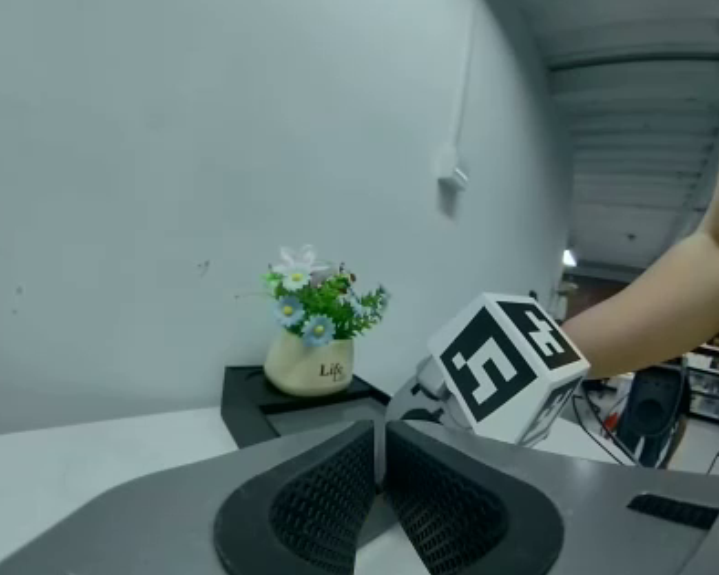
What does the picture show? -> A gripper's black fingers point toward a cream pot of artificial-looking flowers by a pale wall, with a cube bearing black-and-white markers and someone's arm to the right.
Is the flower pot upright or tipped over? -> The flower pot is upright.
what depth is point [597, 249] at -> 382 cm
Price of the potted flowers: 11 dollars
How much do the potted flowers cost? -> 11 dollars
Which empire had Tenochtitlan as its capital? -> Tenochtitlan was the capital of the Aztec Empire.
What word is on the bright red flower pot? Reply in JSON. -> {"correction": "The flower pot is cream, not bright red.", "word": "Life"}
